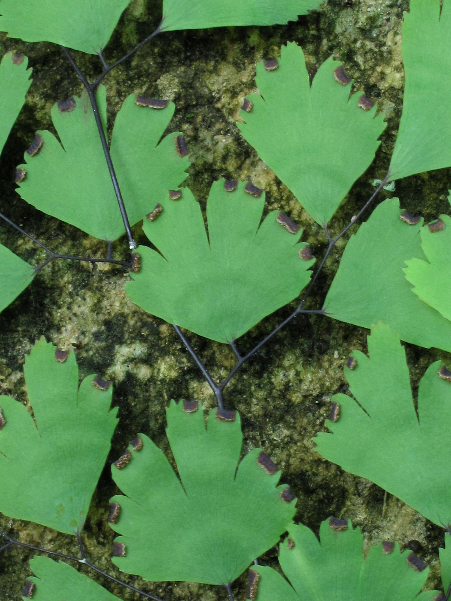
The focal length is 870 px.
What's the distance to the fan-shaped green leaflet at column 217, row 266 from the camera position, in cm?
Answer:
10.9
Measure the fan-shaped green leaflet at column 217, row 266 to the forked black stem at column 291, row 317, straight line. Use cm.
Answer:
1.2
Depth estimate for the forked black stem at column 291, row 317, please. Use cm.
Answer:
11.1
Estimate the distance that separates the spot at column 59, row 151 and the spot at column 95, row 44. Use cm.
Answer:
1.5
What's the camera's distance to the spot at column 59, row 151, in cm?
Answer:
11.3
